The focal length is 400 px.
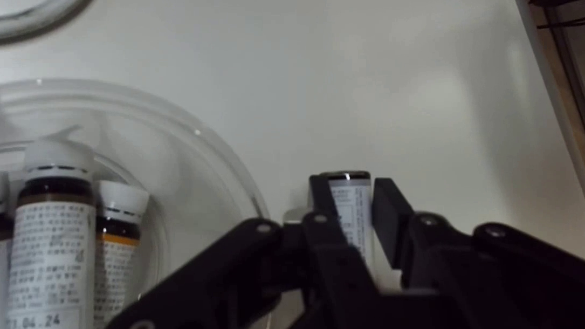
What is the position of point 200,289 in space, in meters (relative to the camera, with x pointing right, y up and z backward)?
(-0.022, -0.029, -0.093)

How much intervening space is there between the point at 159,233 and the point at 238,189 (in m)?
0.044

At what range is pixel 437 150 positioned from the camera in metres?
0.276

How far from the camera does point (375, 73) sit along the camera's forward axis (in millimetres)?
253

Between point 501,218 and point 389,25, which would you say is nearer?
point 389,25

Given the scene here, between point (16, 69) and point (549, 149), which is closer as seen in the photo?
point (16, 69)

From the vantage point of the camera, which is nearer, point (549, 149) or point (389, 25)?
point (389, 25)

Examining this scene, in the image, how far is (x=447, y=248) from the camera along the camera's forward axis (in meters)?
0.106

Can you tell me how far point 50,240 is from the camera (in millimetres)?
131

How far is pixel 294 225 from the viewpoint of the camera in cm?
13.3

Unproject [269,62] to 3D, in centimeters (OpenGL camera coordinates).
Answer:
(-1.3, 5.6, -21.8)

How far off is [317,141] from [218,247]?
130mm

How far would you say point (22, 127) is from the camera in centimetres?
16.0

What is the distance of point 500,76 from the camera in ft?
1.030

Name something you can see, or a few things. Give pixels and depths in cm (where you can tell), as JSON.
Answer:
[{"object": "small white-labelled bottle", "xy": [352, 201], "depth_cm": 17.8}, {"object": "clear bowl", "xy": [204, 131]}]

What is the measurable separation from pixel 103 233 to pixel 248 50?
118 mm

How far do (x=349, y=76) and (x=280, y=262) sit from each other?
0.155 metres

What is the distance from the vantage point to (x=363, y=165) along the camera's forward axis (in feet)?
0.801
